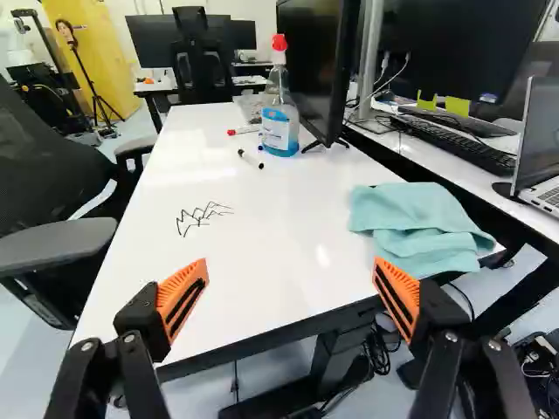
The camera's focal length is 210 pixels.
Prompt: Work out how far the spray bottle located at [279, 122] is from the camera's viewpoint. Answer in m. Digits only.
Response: 0.538

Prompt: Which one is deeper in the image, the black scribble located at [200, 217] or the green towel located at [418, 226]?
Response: black scribble

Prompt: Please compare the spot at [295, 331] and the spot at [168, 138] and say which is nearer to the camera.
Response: spot at [295, 331]

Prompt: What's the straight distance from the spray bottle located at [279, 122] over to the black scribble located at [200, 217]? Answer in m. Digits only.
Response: 0.323

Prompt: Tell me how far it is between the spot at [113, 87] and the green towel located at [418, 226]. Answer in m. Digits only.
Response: 4.692

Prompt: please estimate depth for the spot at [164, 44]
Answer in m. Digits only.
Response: 1.347

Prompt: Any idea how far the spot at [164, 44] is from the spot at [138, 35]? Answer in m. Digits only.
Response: 0.191

